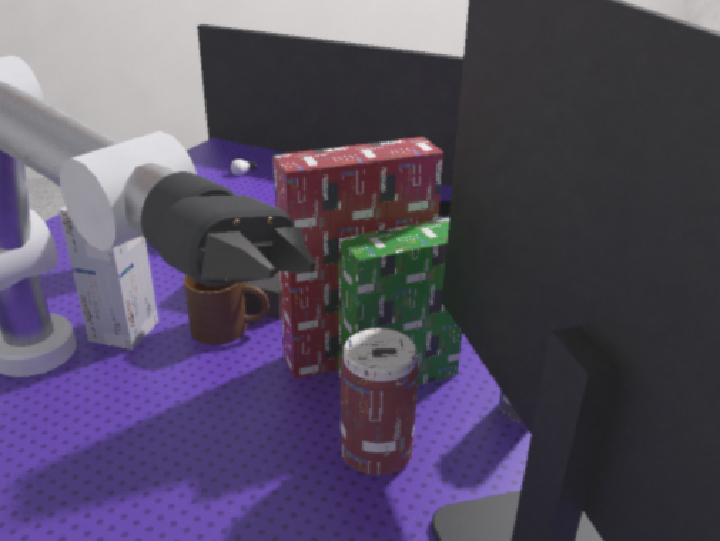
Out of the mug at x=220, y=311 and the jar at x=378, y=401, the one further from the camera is the mug.
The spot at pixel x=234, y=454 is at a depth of 82cm.
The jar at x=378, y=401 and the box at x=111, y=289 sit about 42cm from each other.
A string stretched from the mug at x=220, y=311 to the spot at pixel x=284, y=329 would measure 10cm.
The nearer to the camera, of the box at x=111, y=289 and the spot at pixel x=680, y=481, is the spot at pixel x=680, y=481.
